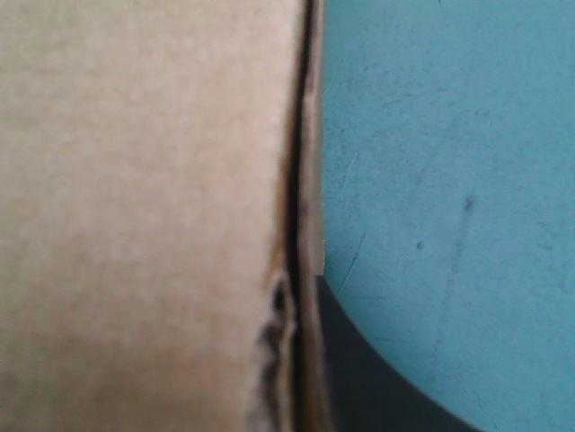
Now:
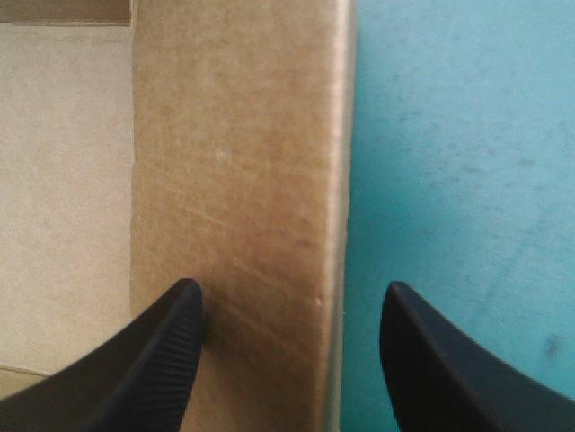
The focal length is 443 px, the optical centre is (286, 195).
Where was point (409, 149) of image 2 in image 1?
[368, 84]
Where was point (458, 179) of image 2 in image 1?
[399, 100]
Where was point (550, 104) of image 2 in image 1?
[451, 58]
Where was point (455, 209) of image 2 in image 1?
[398, 118]
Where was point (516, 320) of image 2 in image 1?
[442, 187]
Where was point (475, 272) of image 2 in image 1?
[413, 156]
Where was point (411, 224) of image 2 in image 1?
[370, 128]
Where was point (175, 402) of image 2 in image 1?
on the gripper
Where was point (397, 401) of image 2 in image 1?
on the gripper
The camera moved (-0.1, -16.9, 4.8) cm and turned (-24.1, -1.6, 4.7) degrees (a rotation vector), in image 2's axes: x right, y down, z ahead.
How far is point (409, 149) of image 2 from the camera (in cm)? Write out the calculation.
Match in image 1: (368, 84)
Lens distortion: small
Corrected for the turn = (368, 84) rotated by (24.1, 1.6, -4.7) degrees = (382, -164)
Shift in y = -164 - 149 = -313 px
Pixels from centre = -164 - 195 = -359 px
Depth = (focal length * move down - pixels from centre * move ahead) / shift = (443 * (-16.9) - (-359) * 4.8) / (-313) = (-7486.7 - (-1723.2)) / (-313) = -5763.5 / (-313) = 18.4 cm
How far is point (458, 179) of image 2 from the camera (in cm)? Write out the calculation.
Match in image 1: (399, 100)
Lens distortion: small
Corrected for the turn = (399, 100) rotated by (24.1, 1.6, -4.7) degrees = (420, -144)
Shift in y = -144 - 179 = -323 px
Pixels from centre = -144 - 195 = -339 px
Depth = (focal length * move down - pixels from centre * move ahead) / shift = (443 * (-16.9) - (-339) * 4.8) / (-323) = (-7486.7 - (-1627.2)) / (-323) = -5859.5 / (-323) = 18.1 cm
